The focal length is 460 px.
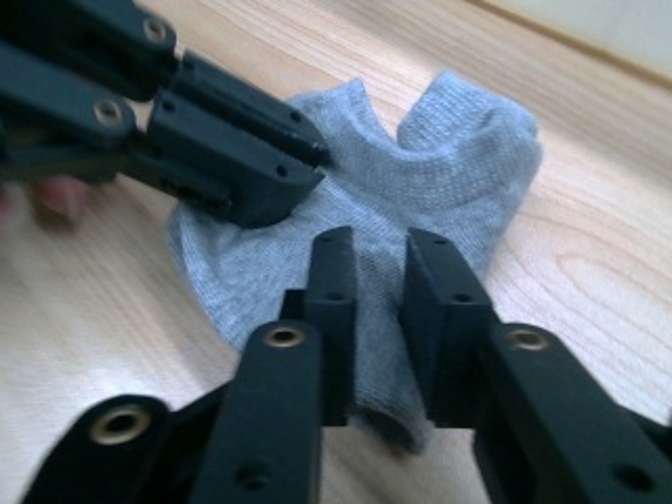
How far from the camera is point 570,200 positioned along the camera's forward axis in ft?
0.439

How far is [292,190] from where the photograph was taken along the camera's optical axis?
9.5 centimetres

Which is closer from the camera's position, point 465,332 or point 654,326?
point 465,332

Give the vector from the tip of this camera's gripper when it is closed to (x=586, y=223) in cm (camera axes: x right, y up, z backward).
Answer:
(6.2, 1.5, -1.7)

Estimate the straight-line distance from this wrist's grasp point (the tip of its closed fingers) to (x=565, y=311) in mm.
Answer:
50

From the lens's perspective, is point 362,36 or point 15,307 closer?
point 15,307

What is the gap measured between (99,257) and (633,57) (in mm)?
185

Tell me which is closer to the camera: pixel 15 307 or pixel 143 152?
pixel 143 152

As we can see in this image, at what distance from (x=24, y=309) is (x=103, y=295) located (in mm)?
22

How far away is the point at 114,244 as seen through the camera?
5.35 inches

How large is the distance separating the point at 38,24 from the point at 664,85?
0.607 ft

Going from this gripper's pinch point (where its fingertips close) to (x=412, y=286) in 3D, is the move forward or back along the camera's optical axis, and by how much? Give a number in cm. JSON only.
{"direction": "back", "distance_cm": 2.8}

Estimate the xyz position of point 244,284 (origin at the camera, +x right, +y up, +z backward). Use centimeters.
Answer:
(-1.9, -0.7, -9.7)

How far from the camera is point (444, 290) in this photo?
7.3 centimetres

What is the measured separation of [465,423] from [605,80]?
0.142 metres

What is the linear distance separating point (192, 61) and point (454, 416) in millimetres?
95

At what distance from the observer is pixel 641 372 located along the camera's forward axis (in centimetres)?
10.7

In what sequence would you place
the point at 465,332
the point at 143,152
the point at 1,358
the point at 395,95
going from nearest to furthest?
the point at 465,332
the point at 143,152
the point at 1,358
the point at 395,95

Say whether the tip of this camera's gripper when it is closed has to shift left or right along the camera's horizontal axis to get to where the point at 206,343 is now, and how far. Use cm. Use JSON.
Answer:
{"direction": "left", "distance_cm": 4.3}

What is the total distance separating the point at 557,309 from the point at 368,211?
5.7cm

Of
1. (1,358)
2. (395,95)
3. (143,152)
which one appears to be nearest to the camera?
(143,152)

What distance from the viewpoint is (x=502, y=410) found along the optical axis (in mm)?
60

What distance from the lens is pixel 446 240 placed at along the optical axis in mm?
86

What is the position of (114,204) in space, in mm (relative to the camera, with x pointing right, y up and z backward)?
(-70, 15, -144)

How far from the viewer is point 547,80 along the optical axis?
0.161 m

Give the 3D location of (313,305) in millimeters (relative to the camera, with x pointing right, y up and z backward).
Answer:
(-3, -8, -72)

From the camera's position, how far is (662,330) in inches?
4.41
